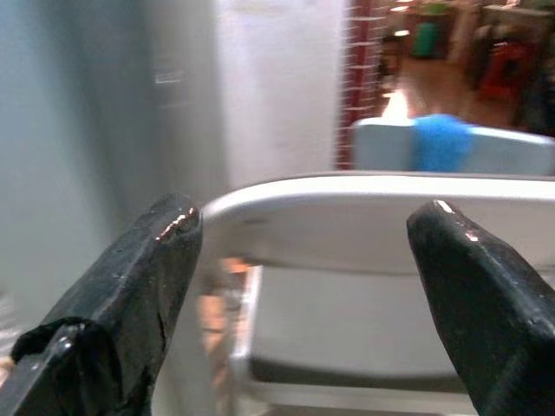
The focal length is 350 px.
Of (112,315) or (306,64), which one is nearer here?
(112,315)

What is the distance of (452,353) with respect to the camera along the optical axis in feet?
0.261

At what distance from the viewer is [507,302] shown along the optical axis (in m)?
0.062

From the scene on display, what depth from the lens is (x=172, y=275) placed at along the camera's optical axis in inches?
2.97

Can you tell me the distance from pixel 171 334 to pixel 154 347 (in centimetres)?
1.1

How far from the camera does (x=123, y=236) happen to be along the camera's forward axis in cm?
7.4

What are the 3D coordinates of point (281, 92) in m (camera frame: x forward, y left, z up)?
(0.881, -0.008, 0.276)

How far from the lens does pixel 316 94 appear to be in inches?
34.11

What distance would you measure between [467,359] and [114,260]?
0.247 feet

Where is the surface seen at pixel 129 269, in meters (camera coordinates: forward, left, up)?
(0.063, 0.027, -0.012)

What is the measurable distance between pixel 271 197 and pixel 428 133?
1.690ft

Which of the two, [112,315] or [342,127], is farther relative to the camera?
[342,127]

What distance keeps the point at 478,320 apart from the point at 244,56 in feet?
2.886

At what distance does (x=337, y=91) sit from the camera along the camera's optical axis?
0.853 metres

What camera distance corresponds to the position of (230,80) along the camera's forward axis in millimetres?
879

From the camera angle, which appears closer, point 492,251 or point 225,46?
point 492,251

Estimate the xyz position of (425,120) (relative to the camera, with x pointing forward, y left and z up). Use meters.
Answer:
(0.667, -0.281, 0.155)

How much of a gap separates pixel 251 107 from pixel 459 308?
0.879 m

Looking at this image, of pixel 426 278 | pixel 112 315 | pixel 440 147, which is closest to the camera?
pixel 112 315

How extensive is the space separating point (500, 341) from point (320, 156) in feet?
2.876

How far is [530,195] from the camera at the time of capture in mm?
211

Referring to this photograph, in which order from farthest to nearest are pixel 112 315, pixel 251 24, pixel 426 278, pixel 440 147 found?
pixel 251 24 → pixel 440 147 → pixel 426 278 → pixel 112 315

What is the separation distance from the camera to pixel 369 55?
81.0cm
